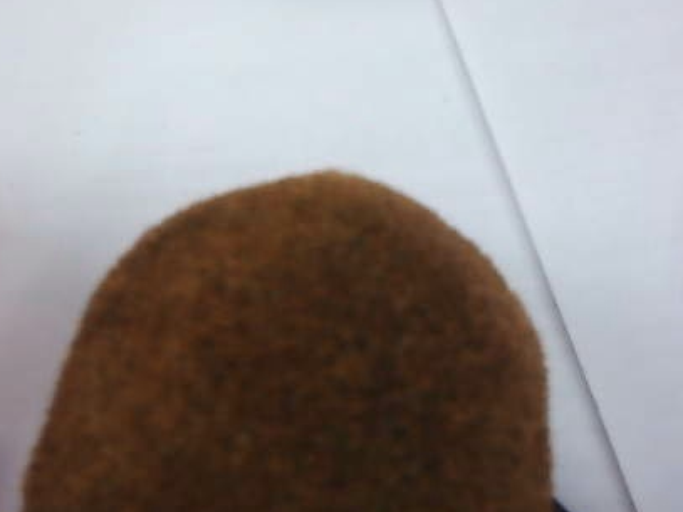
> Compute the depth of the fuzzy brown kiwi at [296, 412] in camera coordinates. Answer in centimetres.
7.3 cm.
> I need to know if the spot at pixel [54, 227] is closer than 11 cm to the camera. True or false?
False.
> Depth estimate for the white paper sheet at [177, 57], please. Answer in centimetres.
16.2 cm.
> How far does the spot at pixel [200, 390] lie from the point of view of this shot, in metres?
0.075 m.
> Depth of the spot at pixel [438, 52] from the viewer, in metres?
0.151 m.
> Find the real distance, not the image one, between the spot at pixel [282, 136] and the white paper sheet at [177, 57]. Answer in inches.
1.3 in.
